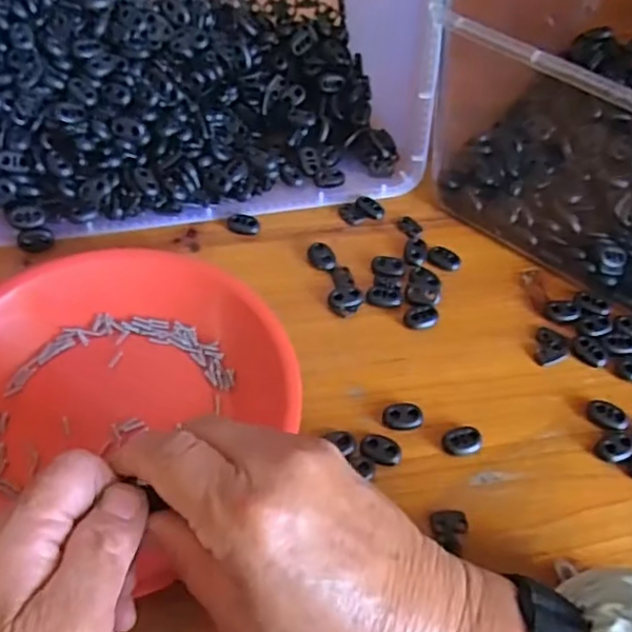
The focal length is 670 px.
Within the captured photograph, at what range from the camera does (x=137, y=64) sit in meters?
0.456

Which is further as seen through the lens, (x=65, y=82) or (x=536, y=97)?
(x=536, y=97)

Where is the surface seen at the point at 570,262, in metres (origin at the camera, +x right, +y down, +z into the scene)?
(0.162, -0.034, 0.424)

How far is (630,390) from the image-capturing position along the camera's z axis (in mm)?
385

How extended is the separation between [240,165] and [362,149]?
0.294 feet

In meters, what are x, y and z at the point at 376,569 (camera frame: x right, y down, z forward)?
(0.020, 0.085, 0.224)

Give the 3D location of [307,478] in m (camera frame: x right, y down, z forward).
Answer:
(-0.003, 0.055, 0.227)

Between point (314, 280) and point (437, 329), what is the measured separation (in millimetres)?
83

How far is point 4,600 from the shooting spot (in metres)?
0.205

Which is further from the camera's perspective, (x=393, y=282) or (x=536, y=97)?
(x=536, y=97)

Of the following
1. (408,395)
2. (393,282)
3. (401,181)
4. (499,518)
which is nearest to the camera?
(499,518)

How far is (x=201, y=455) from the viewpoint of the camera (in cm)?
23.3

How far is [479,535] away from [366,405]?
90mm

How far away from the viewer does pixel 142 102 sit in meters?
0.441

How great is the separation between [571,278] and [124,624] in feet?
1.079

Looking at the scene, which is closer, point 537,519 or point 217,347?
point 537,519

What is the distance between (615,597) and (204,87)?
403 millimetres

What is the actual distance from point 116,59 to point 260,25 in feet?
0.366

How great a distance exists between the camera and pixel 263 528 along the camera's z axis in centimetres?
21.3

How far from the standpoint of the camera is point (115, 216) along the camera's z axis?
16.79 inches

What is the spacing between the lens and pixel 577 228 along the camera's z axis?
43.1cm

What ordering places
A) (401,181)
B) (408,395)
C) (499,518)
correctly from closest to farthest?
(499,518)
(408,395)
(401,181)

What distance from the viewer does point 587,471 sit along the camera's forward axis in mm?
358
